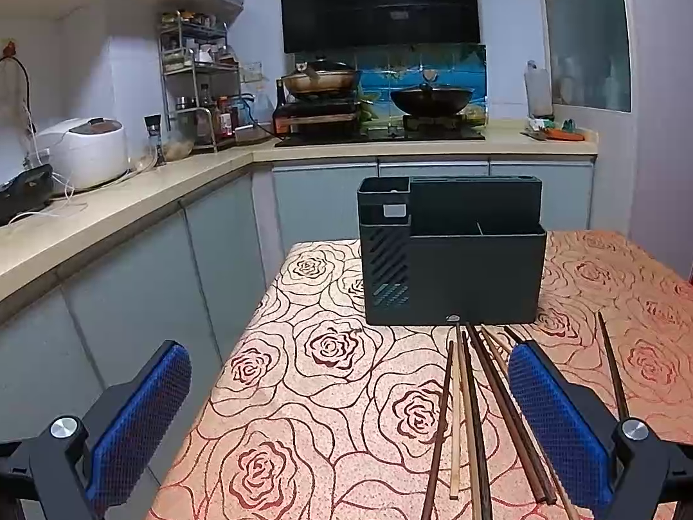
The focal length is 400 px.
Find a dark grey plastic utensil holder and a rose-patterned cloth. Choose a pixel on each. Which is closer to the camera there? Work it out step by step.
Dark grey plastic utensil holder: pixel (445, 246), depth ~ 41.5 cm
Rose-patterned cloth: pixel (288, 504), depth ~ 23.9 cm
Depths: 23.9 < 41.5
Closer to the camera: rose-patterned cloth
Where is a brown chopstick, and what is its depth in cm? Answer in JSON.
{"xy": [538, 478], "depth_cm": 22.9}
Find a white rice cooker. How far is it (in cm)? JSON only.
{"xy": [84, 150], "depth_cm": 90.9}
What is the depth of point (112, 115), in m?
1.122
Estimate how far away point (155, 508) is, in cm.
22.5
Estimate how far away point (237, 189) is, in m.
1.241
